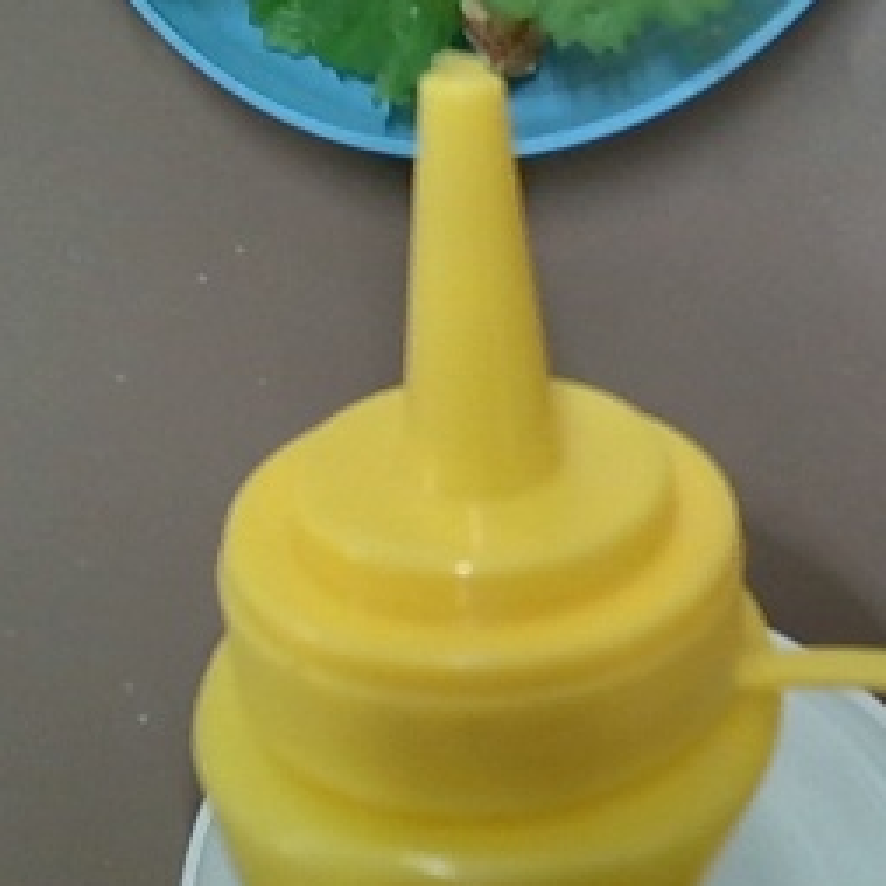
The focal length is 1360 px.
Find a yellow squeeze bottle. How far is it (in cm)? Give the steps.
Pixel: (485, 744)
Edges: (218, 572), (741, 808)
Span in pixels = sqrt((741 - 218)**2 + (808 - 572)**2) = 574 px
Real span ~ 4.0 cm
Distance from the camera = focal length * real span / span in pixels = 1360 * 4.0 / 574 = 9.5 cm
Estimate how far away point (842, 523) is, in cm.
30.1
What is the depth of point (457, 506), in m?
0.09
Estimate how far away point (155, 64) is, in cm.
32.7
